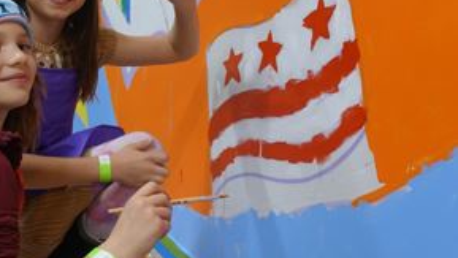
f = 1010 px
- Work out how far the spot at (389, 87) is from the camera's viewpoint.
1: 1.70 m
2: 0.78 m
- 1
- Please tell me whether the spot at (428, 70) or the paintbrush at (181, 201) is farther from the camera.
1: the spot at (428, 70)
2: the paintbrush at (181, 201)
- 2
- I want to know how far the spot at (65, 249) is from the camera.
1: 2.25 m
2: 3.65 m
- 1
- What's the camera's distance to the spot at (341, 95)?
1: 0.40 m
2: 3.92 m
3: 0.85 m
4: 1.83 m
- 4
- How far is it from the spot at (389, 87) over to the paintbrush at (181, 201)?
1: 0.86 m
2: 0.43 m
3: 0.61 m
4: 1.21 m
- 2
